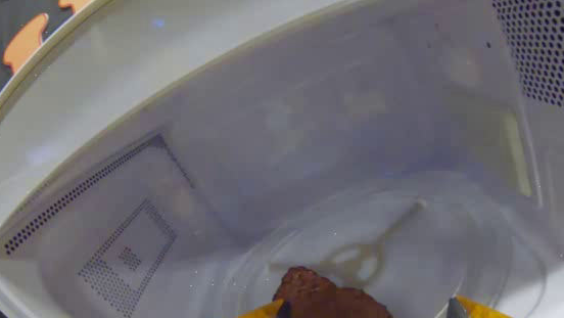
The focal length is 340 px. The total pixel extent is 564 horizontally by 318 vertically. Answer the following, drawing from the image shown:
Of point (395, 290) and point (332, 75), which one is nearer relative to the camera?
point (395, 290)

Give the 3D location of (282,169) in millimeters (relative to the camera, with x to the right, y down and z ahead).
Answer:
(0, 15, 420)

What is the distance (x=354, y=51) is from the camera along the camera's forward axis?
364mm

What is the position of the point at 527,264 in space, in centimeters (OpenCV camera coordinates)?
(15.2, 7.6, 15.5)

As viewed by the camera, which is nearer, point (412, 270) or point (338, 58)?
point (412, 270)

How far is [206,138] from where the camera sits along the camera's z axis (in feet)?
1.357

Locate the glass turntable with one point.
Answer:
(435, 263)

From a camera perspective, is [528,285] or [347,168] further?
[347,168]

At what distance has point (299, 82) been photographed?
38.7 cm

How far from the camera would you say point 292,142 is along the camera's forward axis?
0.411m

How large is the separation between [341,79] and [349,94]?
2.3 centimetres

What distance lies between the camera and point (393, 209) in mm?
294

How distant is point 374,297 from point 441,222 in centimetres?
9.4

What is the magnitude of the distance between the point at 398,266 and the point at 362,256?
3.8 cm

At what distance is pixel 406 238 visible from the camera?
246mm

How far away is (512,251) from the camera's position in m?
0.172

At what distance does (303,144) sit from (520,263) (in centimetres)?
29.5

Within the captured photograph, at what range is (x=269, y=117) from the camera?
0.405m
